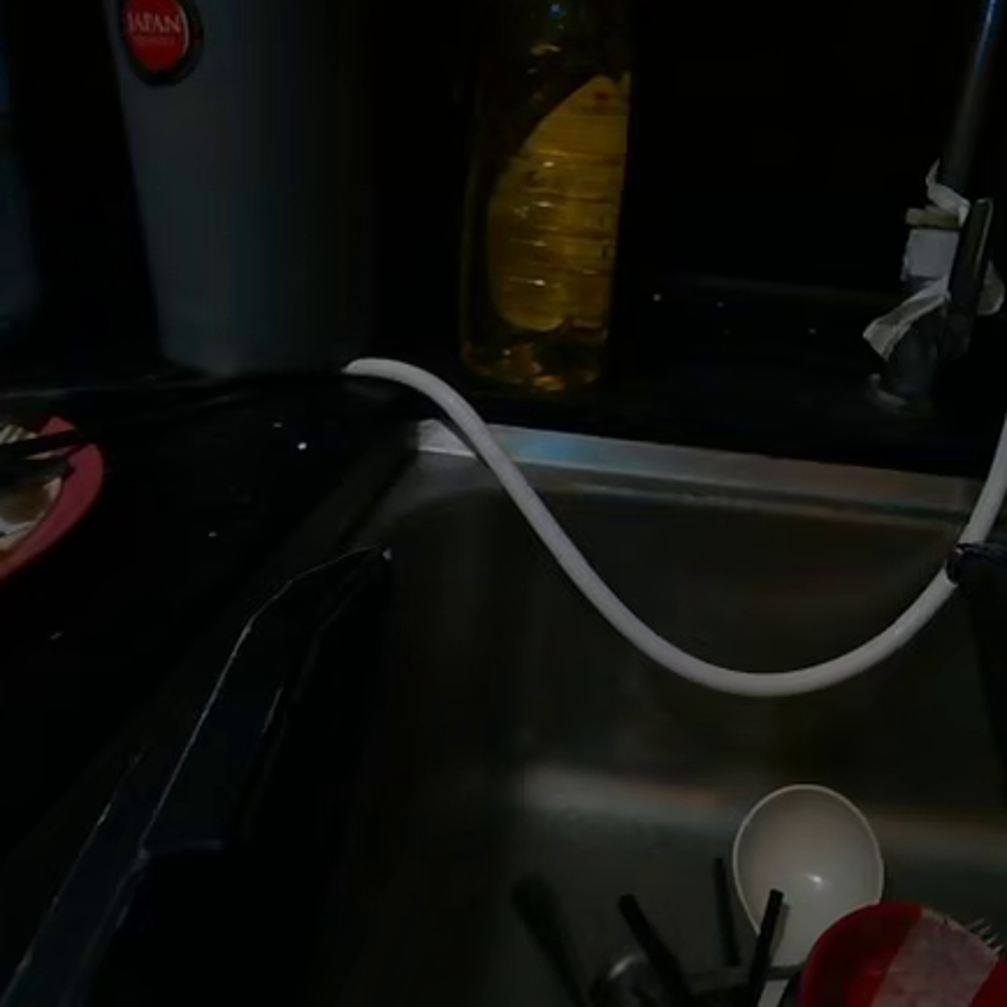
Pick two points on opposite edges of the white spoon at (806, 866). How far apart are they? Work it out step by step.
True size ≈ 7.5 cm
Edges: (742, 903), (871, 830)
Size in pixels = √((871 − 742)² + (903 − 830)²) = 148 px
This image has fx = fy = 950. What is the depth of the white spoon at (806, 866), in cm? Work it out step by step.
Depth = focal length × true size ÷ size in pixels = 950 × 7.5 ÷ 148 = 48.1 cm
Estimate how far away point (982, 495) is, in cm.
46.3
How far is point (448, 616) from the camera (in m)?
0.45
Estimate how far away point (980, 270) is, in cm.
44.4
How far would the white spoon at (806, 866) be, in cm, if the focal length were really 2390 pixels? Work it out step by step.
Depth = focal length × true size ÷ size in pixels = 2390 × 7.5 ÷ 148 = 121.1 cm
